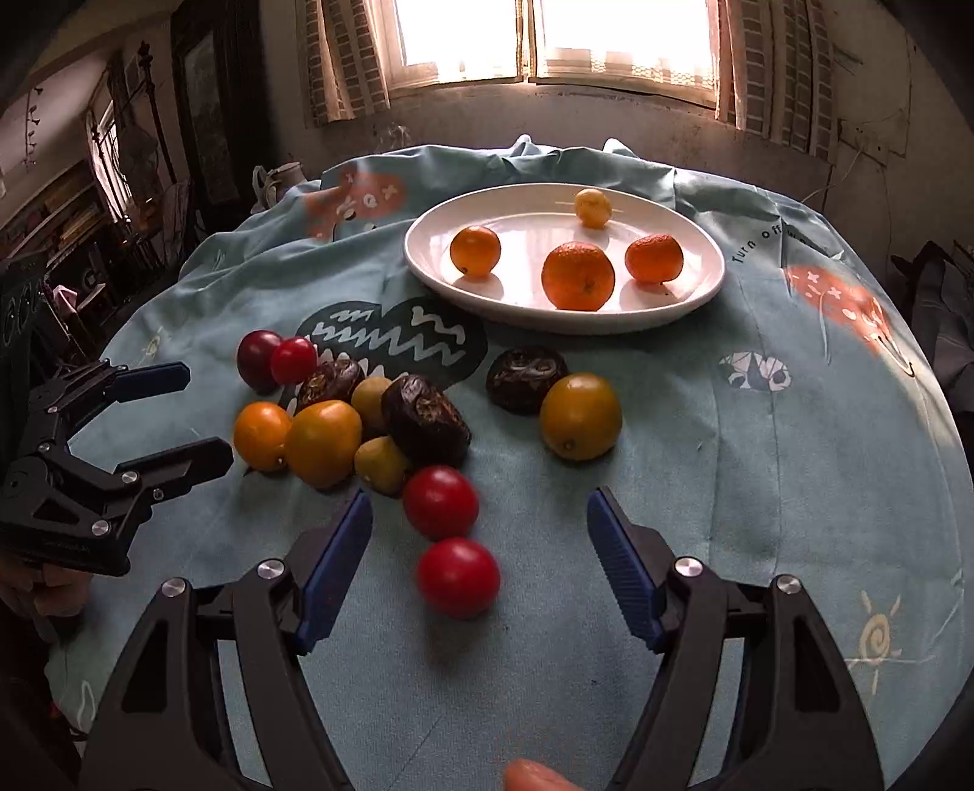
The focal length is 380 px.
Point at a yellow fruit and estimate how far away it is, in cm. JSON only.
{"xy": [579, 410], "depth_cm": 15.0}
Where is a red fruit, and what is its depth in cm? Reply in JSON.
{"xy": [458, 578], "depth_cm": 11.6}
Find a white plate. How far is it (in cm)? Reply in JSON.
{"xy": [532, 218], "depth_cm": 34.0}
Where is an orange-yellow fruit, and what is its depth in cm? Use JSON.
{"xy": [576, 273], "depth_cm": 20.0}
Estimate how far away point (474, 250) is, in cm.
25.3
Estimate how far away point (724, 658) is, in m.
0.09
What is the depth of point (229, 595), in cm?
6.3
